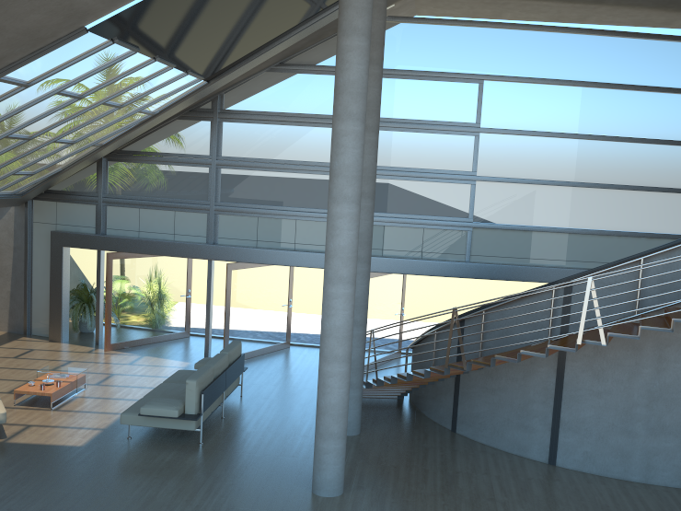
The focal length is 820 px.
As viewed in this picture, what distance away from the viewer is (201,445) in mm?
11149

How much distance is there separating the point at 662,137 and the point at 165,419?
34.5 ft

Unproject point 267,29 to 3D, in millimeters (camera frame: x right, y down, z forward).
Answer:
(-1123, -3483, 12694)

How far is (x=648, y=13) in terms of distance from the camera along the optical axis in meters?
15.3

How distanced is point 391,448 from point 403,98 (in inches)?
270

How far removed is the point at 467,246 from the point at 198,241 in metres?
5.24

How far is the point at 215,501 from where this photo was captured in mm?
9294

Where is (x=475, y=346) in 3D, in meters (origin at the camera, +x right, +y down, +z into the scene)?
(1.98, 1.34, 11.92)

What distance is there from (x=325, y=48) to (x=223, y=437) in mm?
7638

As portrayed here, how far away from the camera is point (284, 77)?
15.5 m

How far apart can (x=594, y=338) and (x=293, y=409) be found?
5.28m

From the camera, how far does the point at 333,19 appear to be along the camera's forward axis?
540 inches

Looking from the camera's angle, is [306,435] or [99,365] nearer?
[306,435]

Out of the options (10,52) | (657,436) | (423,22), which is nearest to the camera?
(10,52)

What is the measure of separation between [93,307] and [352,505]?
10598 mm

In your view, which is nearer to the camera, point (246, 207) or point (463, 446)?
point (463, 446)

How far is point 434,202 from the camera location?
609 inches

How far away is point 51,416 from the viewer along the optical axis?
12.0m

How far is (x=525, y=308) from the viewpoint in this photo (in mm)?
11236

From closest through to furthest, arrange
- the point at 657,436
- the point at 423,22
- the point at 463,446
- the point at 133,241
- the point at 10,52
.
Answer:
the point at 10,52 < the point at 657,436 < the point at 463,446 < the point at 423,22 < the point at 133,241

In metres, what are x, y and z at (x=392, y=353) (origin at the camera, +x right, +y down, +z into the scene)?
(1.09, 2.03, 16.94)

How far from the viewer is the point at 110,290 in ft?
53.3

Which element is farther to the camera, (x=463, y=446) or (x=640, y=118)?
(x=640, y=118)
